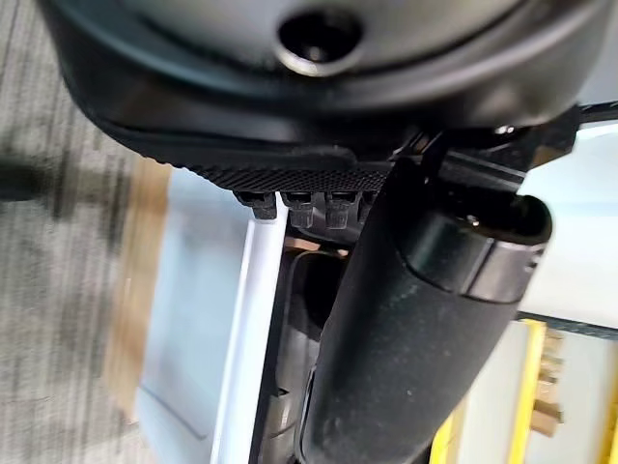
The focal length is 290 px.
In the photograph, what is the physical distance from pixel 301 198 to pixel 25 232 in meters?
0.553

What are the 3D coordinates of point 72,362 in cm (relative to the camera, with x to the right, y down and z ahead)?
(-44.2, 21.1, 51.5)

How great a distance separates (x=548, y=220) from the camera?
0.062 m

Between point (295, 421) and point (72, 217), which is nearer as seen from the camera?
point (295, 421)

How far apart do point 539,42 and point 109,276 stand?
665mm

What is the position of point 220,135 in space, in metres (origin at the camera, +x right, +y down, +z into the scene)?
(-0.021, -0.022, 0.061)

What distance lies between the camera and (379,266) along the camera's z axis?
2.68 inches

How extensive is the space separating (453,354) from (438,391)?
12 mm

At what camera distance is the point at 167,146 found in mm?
63

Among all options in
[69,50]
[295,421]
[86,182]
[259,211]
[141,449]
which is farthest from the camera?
[141,449]

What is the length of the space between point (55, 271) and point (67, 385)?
20.5cm

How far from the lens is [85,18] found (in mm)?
45

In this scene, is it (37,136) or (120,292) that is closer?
(37,136)

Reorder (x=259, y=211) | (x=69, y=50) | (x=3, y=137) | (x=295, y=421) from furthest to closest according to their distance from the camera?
(x=3, y=137)
(x=295, y=421)
(x=259, y=211)
(x=69, y=50)

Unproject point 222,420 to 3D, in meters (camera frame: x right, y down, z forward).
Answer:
(-0.095, 0.168, 0.278)

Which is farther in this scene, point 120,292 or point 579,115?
point 120,292

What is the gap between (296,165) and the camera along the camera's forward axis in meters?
0.070

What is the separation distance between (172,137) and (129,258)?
572mm

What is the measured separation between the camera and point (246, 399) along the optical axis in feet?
0.873

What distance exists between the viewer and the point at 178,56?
4.8cm

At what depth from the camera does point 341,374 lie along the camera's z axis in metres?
0.080

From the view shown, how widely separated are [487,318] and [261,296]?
0.225m

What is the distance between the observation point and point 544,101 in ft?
0.174
